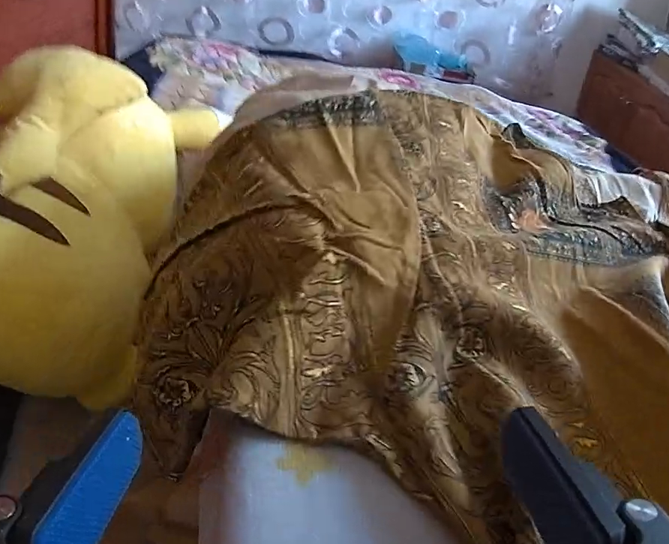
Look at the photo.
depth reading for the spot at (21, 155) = 29.8cm
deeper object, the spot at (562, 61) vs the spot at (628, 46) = the spot at (562, 61)
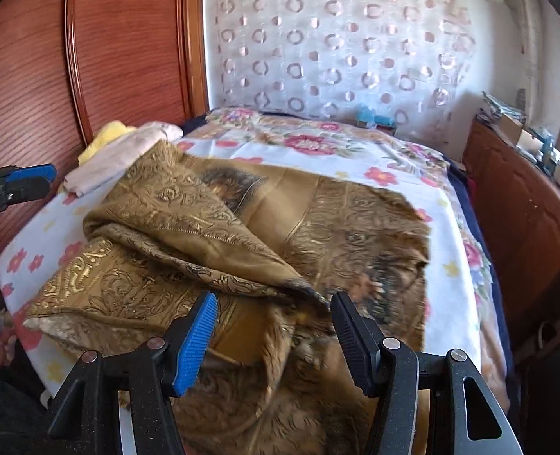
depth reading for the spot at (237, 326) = 15.2cm
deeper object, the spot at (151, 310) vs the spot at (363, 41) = the spot at (363, 41)
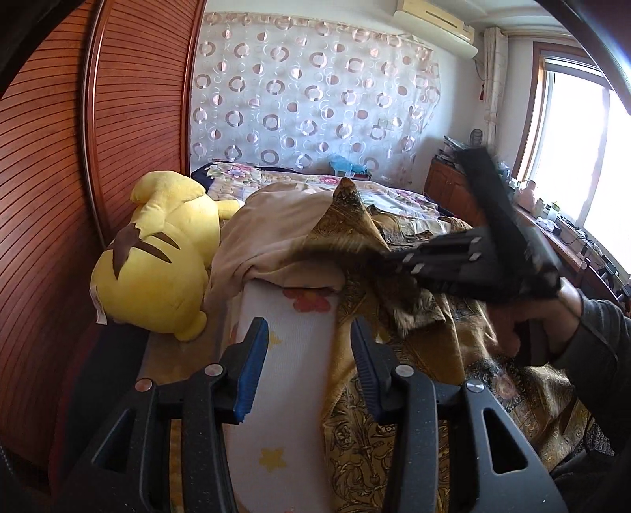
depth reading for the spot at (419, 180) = 207.4cm
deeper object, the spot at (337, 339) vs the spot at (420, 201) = the spot at (420, 201)
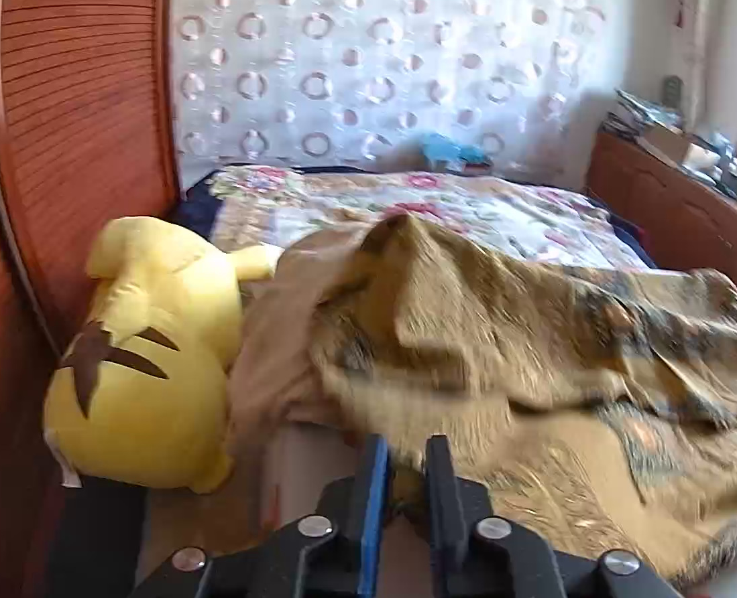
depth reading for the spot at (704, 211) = 123.9cm
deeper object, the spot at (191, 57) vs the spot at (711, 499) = the spot at (191, 57)
